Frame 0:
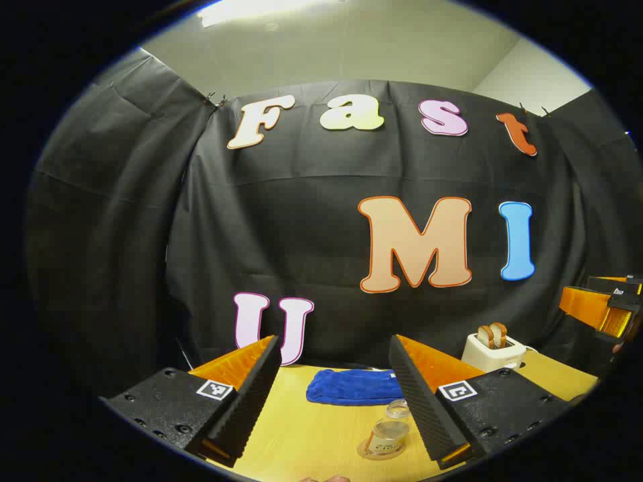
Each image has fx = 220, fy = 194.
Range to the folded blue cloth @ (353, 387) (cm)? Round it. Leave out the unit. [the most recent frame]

42

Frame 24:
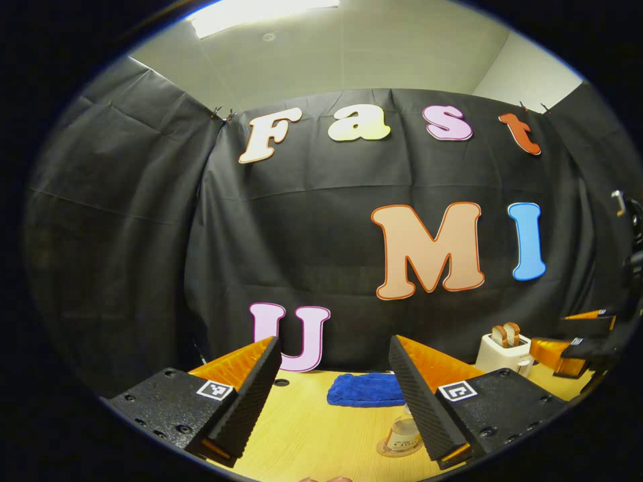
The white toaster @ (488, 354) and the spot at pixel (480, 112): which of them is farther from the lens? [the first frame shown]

spot at pixel (480, 112)

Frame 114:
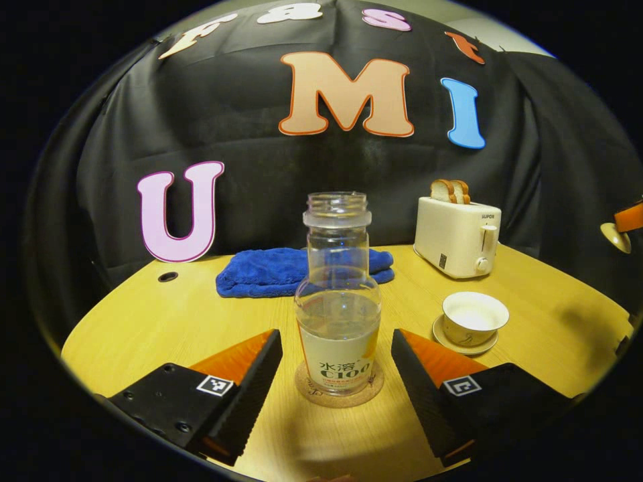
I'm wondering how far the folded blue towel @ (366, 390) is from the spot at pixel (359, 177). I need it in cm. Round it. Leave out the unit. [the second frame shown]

71

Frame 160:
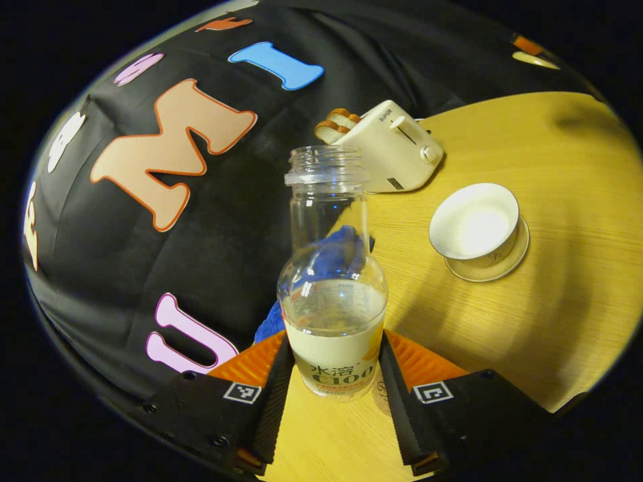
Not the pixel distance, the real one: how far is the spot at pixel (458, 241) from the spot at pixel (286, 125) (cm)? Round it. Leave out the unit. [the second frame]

81

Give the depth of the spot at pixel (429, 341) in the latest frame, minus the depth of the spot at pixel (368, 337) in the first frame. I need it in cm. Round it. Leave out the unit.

-41

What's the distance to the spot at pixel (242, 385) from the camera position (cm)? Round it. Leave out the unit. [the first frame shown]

8

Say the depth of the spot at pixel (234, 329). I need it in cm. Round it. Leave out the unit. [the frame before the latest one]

26

